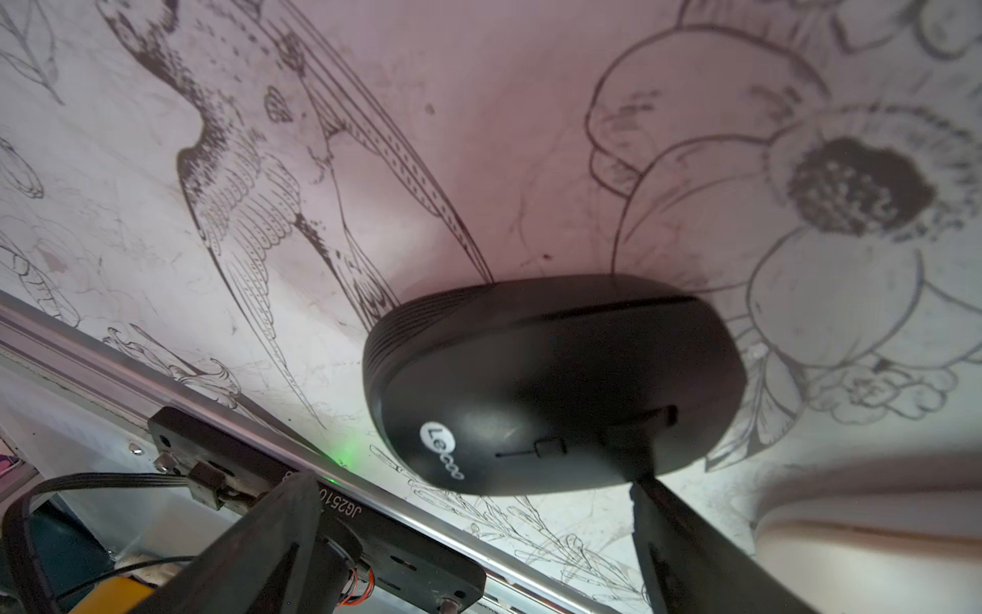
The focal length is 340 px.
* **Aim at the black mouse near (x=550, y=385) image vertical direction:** up
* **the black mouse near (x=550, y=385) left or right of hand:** right
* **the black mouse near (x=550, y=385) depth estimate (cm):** 8
